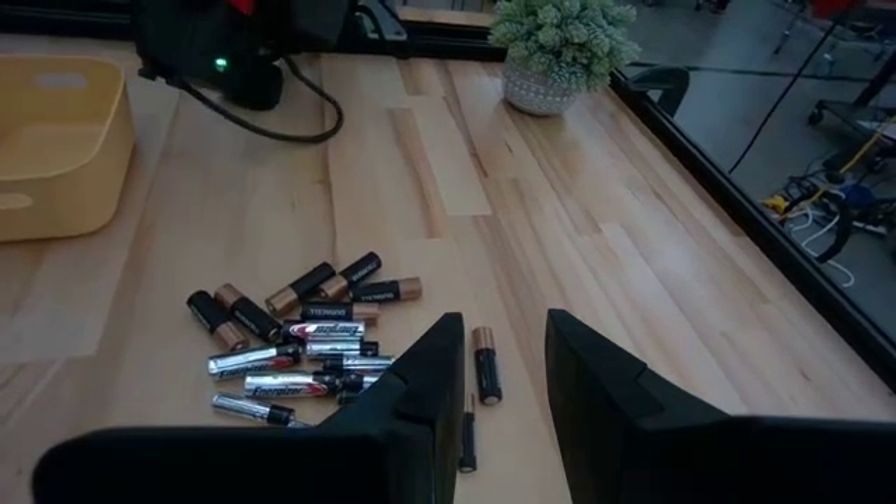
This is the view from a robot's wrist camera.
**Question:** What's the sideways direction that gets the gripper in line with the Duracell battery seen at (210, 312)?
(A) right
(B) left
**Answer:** B

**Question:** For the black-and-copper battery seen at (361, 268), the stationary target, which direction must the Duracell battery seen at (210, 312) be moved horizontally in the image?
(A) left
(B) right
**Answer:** B

